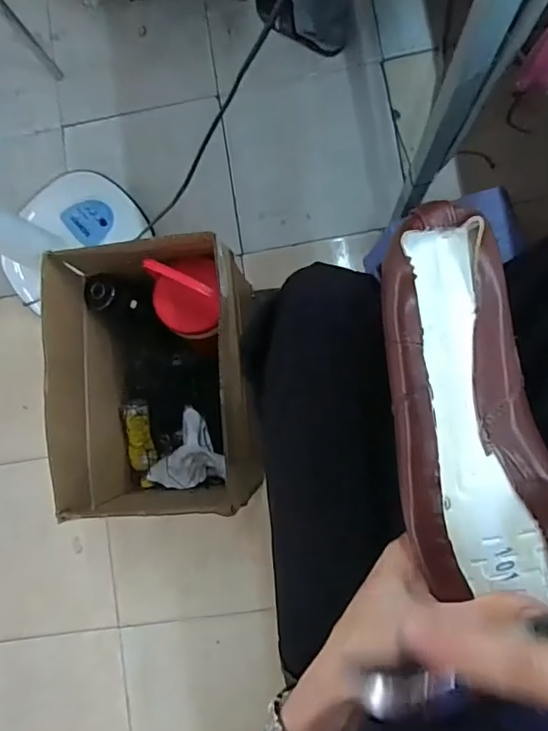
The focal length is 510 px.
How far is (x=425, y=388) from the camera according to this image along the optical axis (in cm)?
27.2

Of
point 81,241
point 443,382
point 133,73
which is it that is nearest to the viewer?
point 443,382

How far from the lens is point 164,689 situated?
1.18 m

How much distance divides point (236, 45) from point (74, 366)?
0.89m

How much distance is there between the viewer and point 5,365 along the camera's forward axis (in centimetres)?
124.3

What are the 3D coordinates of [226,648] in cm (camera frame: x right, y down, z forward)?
(-10.8, 64.0, 117.3)

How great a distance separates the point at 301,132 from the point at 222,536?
3.209ft

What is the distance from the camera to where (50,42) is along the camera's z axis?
1313mm

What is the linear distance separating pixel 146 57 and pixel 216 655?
1.44m

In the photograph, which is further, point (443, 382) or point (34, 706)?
point (34, 706)

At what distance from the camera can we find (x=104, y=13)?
1290 mm

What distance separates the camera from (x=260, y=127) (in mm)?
1231

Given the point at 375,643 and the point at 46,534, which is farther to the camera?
the point at 46,534

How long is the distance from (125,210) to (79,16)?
0.55 metres

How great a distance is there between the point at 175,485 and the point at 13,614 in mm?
536

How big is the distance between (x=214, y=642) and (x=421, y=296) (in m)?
1.14

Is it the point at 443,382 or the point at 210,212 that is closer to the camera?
the point at 443,382

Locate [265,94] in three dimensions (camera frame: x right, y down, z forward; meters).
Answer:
(-0.020, -0.642, 1.214)

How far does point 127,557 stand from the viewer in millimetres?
1211

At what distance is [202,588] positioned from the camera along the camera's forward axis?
3.948ft

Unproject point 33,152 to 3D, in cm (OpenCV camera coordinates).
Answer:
(-58.4, -51.7, 125.0)

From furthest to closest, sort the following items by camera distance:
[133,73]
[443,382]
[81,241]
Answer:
[133,73], [81,241], [443,382]

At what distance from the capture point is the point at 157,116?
1275 mm
